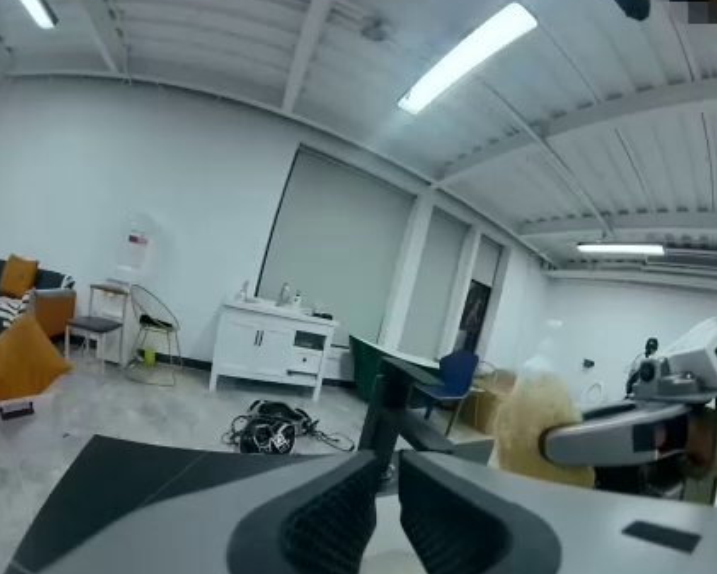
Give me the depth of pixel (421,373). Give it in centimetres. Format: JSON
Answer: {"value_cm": 31.6}
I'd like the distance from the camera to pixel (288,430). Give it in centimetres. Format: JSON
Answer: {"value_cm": 144.4}
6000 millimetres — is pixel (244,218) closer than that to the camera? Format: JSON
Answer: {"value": true}
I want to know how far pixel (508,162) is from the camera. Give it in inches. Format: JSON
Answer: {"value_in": 101.3}
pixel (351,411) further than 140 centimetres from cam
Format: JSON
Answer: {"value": true}
